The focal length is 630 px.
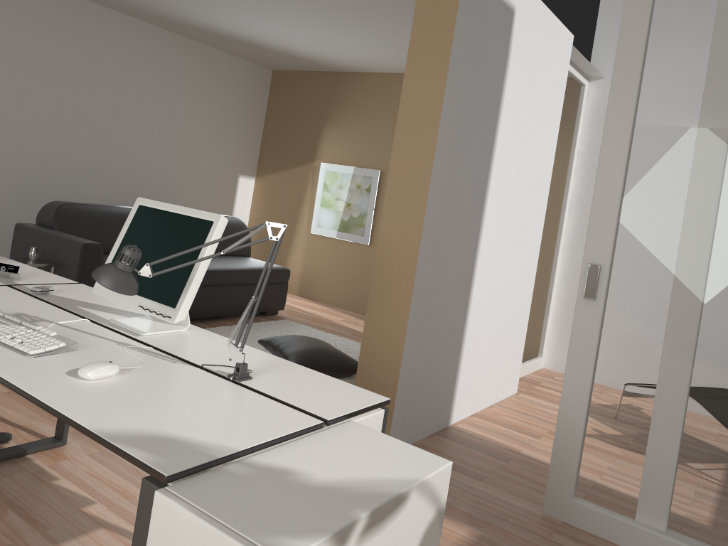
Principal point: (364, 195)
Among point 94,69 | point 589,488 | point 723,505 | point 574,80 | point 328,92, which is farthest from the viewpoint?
point 328,92

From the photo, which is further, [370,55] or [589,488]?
[370,55]

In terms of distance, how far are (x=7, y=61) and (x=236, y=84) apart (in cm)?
257

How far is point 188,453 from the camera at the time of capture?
1.27 m

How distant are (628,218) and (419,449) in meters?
1.64

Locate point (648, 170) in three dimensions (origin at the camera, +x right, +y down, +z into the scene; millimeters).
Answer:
(1219, -105, 2679)

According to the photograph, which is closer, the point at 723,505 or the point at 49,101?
the point at 723,505

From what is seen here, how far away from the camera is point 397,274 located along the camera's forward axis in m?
3.18

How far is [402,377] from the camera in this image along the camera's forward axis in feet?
10.3

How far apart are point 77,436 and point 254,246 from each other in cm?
488

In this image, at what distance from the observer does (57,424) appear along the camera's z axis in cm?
270

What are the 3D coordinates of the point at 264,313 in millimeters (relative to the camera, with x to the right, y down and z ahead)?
(-929, 1101, 5861)

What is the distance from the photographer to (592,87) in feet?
18.3

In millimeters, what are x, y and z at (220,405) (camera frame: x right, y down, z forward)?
(-356, 522, 1556)

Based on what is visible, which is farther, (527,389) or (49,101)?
(49,101)

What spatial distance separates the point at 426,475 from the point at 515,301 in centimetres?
311

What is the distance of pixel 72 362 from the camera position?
169cm

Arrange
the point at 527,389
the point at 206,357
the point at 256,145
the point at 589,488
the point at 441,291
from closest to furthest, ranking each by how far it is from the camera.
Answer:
the point at 206,357 → the point at 589,488 → the point at 441,291 → the point at 527,389 → the point at 256,145

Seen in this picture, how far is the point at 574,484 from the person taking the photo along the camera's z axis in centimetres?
272

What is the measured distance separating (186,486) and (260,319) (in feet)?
15.1

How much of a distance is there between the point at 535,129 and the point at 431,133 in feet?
4.52

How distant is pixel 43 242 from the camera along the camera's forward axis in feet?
14.7

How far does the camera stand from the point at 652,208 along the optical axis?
2658 millimetres
